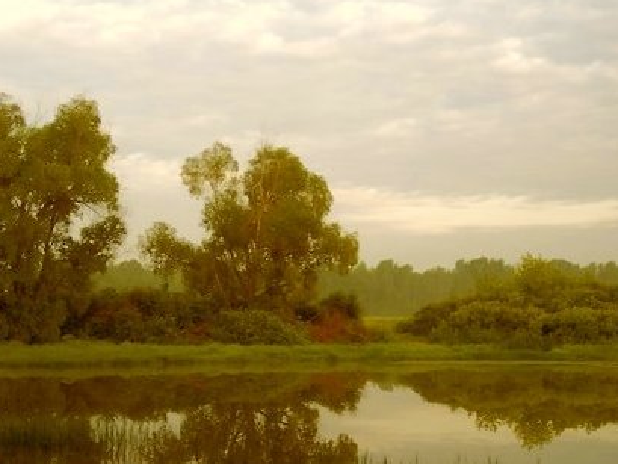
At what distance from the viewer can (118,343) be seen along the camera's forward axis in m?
41.4

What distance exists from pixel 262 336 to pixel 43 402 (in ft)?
69.2

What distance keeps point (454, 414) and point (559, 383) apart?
10279mm

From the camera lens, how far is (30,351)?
119 feet

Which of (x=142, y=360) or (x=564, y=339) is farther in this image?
(x=564, y=339)

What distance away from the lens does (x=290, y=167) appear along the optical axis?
52163mm

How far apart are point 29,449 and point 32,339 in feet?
80.7

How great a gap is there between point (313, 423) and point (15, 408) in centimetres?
843

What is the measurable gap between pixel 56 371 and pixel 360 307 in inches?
885

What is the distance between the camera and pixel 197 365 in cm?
3762

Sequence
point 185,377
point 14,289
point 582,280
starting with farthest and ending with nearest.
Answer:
point 582,280 → point 14,289 → point 185,377

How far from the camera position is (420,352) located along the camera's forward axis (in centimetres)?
4433

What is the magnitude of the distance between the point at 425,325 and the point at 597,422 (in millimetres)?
30387

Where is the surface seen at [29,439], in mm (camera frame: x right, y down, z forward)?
(-6091, 4514, 17319)

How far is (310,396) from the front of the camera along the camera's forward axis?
2784cm

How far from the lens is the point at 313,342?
46306 mm

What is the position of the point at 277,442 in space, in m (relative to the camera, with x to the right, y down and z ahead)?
(-0.75, 4.93, 18.89)

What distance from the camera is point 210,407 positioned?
79.9ft

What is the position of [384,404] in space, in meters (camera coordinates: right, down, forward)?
(2.46, 5.64, 26.51)

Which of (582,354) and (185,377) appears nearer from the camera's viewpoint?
(185,377)

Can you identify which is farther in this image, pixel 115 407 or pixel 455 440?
pixel 115 407

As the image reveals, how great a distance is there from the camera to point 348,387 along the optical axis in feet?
101

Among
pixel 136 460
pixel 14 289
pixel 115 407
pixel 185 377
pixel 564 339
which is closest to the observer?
pixel 136 460
